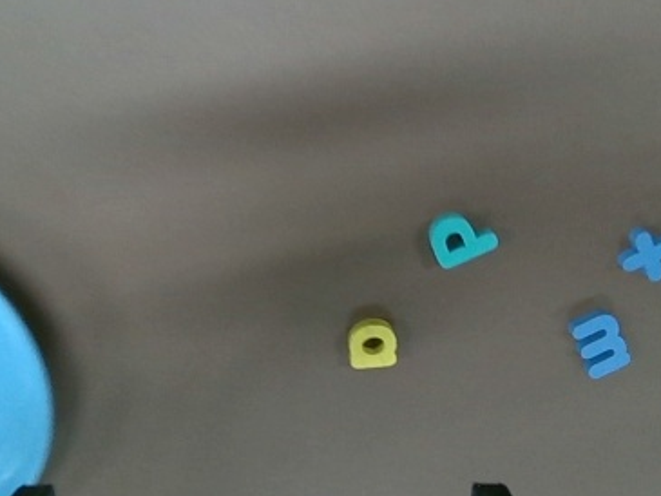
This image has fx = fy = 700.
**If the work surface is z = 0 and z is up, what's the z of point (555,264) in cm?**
0.0 centimetres

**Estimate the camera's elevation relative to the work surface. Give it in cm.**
32.7 centimetres

